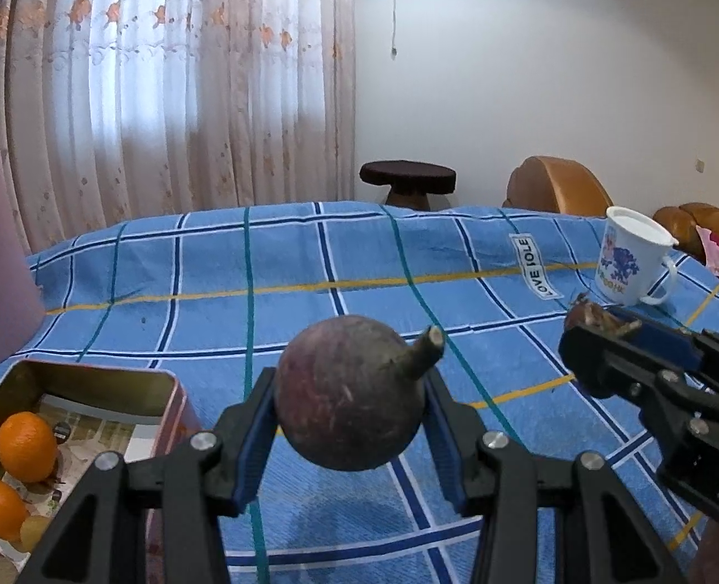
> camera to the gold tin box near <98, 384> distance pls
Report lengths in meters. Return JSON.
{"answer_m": 0.160}
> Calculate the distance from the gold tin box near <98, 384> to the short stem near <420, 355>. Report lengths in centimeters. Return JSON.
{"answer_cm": 19.8}
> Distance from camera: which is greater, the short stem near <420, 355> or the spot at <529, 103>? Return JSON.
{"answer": "spot at <529, 103>"}
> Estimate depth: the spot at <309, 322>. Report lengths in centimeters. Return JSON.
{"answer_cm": 27.9}
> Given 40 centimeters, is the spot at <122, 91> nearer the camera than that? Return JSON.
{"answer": false}
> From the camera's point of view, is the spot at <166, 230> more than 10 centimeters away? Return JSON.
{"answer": true}
